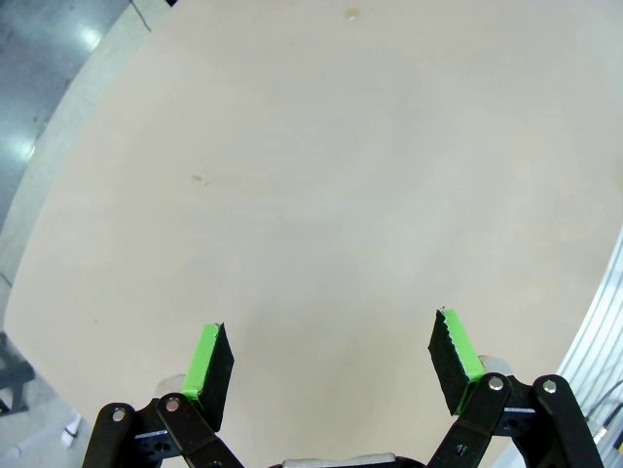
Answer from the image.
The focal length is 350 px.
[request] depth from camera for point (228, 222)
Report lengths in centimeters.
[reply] 33.4 cm
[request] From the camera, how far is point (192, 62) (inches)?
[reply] 13.6 in
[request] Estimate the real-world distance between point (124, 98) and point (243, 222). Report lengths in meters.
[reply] 0.213 m
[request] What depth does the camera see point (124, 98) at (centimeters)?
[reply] 34.9 cm
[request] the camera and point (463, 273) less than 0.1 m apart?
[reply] No
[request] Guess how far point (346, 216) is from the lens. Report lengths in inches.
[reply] 12.9 in
